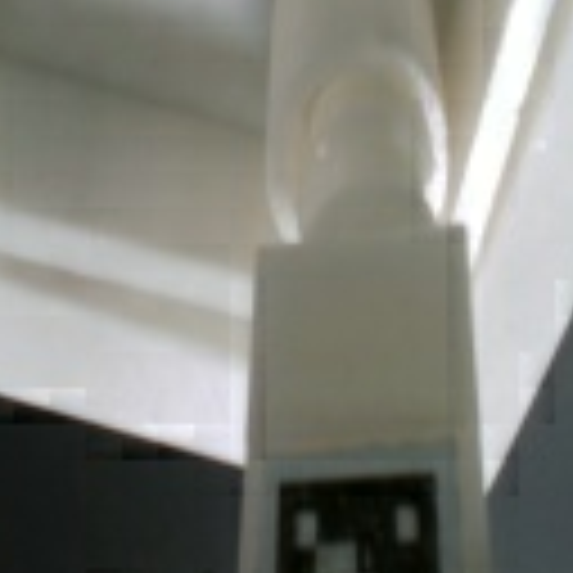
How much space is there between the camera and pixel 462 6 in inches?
5.54

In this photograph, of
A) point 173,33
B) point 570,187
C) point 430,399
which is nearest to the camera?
point 430,399

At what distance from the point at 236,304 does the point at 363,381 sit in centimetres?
6.6

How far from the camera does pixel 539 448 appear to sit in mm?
203

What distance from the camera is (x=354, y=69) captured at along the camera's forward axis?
0.332 ft

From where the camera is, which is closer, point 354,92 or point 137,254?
point 354,92

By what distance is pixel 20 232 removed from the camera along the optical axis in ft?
0.453

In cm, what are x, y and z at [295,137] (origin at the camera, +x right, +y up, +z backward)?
(0.1, 1.3, -10.7)

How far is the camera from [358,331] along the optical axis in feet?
0.275

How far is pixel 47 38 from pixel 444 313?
0.100 m

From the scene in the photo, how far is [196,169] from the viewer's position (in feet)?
0.494

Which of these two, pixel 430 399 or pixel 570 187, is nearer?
pixel 430 399

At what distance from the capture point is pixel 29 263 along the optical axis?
0.464 feet

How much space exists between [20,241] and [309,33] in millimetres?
61

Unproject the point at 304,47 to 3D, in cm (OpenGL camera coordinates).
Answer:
(0.3, 2.3, -12.1)

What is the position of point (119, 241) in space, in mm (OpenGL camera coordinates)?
(-32, 5, -139)

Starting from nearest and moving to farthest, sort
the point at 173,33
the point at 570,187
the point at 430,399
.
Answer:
the point at 430,399, the point at 570,187, the point at 173,33

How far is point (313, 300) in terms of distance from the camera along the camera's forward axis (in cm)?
8.5

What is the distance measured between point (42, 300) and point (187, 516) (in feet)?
0.285

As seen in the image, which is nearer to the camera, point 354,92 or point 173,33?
point 354,92

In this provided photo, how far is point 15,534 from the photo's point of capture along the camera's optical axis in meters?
0.226

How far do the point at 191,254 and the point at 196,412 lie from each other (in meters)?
0.025
